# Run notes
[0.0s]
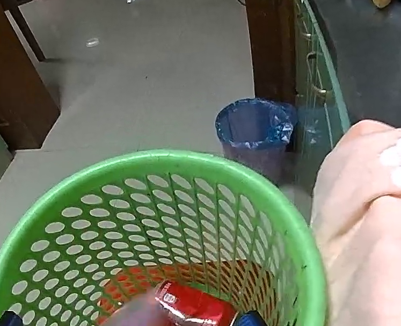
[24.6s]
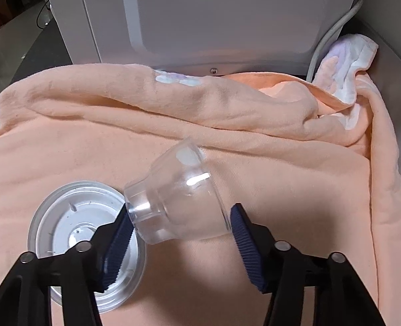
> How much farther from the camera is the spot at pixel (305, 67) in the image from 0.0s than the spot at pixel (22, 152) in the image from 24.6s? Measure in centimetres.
55.1
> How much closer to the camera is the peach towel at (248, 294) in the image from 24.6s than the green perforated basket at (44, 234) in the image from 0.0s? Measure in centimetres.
16.0
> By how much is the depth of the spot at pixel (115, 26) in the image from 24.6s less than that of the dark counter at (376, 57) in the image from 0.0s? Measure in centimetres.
21.9
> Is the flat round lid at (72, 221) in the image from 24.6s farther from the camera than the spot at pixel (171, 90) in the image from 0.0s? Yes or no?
No.
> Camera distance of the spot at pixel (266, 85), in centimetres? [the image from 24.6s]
19.4
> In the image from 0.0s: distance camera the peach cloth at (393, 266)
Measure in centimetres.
17.0
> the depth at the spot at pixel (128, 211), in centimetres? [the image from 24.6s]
10.7
